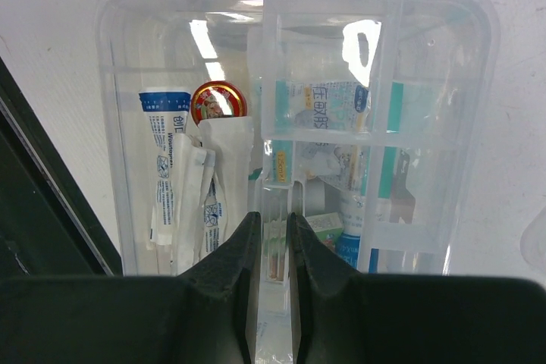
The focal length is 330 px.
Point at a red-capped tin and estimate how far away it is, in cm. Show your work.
Pixel: (218, 98)
Edge pixels: (191, 105), (243, 95)
Size in the image = √((243 − 191)² + (105 − 95)²) = 53 px
Real size ≈ 2.4 cm
Distance from the camera = focal length × real size / size in the image = 330 × 2.4 / 53 = 14.9 cm
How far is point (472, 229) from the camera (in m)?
0.281
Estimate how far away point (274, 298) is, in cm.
16.7
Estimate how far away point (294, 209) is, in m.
0.158
